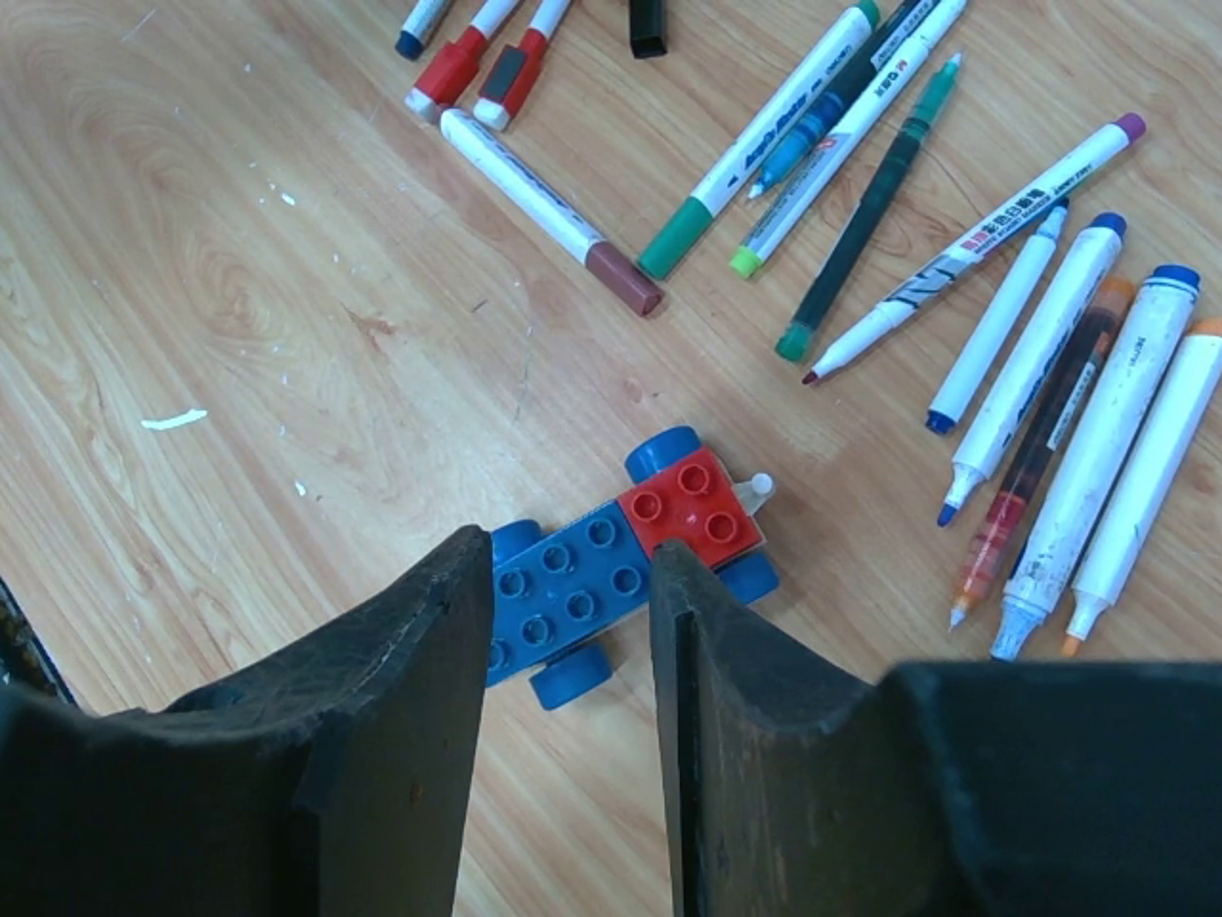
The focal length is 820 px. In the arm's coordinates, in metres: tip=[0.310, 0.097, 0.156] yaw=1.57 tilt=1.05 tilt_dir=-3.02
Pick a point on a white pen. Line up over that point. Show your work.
White pen: at (1207, 344)
Where the gripper would land: (674, 570)
Gap right in the picture ~ 0.164 m
Gap up in the picture ~ 0.065 m
Picture right, in the arm's axes = (cos(yaw), sin(yaw)) = (cos(1.57), sin(1.57)) = (0.001, 1.000)
Picture up, in the arm's axes = (-sin(yaw), cos(yaw)) = (-1.000, 0.001)
Move = gap right * picture right + gap up * picture up = 0.164 * (0.001, 1.000) + 0.065 * (-1.000, 0.001) = (-0.065, 0.164) m
Target = tip + move = (0.310, 0.097) + (-0.065, 0.164) = (0.245, 0.261) m
Distance to move = sqrt((-0.065)**2 + 0.164**2) = 0.176 m
Lined up to begin with (within 0.02 m)? 0.176 >= 0.02, so no
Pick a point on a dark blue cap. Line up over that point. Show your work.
Dark blue cap: at (1167, 272)
Where the gripper would land: (674, 570)
Gap right in the picture ~ 0.155 m
Gap up in the picture ~ 0.088 m
Picture right, in the arm's axes = (cos(yaw), sin(yaw)) = (cos(1.57), sin(1.57)) = (0.001, 1.000)
Picture up, in the arm's axes = (-sin(yaw), cos(yaw)) = (-1.000, 0.001)
Move = gap right * picture right + gap up * picture up = 0.155 * (0.001, 1.000) + 0.088 * (-1.000, 0.001) = (-0.088, 0.155) m
Target = tip + move = (0.310, 0.097) + (-0.088, 0.155) = (0.222, 0.252) m
Distance to move = sqrt((-0.088)**2 + 0.155**2) = 0.178 m
Lined up to begin with (within 0.02 m)? 0.178 >= 0.02, so no
